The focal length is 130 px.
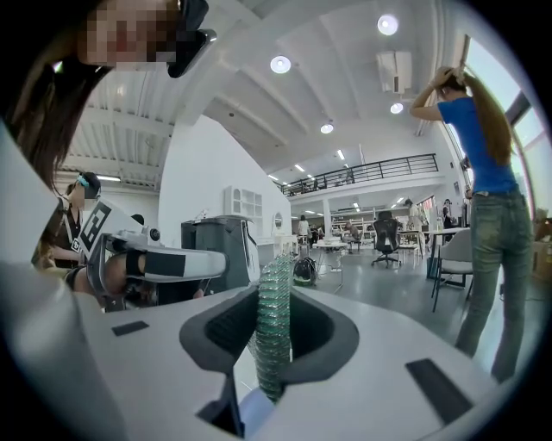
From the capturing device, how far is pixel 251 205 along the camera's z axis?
3.101 meters

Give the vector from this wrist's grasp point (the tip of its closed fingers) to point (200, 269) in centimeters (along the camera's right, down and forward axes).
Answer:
(-6.1, -0.9, 0.2)

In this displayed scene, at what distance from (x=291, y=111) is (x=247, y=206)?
16.067 feet

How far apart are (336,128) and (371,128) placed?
1.644 m

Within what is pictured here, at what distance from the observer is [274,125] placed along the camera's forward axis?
18.077ft

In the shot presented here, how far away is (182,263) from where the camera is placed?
0.337ft

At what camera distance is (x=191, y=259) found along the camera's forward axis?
4.25 inches

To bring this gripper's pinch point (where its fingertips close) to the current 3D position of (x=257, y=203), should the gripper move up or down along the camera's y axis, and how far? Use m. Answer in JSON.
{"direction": "up", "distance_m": 0.518}

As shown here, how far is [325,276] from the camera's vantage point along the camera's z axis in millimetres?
2250

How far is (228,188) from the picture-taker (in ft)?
8.798

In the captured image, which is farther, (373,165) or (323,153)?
(323,153)

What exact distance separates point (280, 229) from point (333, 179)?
12.740ft

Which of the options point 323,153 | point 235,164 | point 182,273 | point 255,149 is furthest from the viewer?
point 255,149

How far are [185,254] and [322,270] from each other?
295.4 cm

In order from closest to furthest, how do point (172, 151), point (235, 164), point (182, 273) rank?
point (182, 273)
point (172, 151)
point (235, 164)

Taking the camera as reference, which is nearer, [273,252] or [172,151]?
[172,151]

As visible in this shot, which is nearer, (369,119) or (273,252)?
(273,252)

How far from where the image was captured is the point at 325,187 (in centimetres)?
610.2

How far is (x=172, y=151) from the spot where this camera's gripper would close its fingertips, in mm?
1892

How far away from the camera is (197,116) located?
1.252m

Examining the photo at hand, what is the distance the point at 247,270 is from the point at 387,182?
19.929 feet

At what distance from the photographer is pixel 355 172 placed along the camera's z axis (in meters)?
5.241

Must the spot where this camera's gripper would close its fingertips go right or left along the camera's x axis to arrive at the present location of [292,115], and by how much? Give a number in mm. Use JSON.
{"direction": "right", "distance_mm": 870}

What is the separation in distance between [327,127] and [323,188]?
2.867 metres

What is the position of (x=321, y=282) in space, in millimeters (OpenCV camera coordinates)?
(788, 1006, 1955)

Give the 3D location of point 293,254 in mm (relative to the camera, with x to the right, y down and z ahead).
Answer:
(628, 1011, 3922)

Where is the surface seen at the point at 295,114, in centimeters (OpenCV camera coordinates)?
(98.3, -479.7, 477.2)
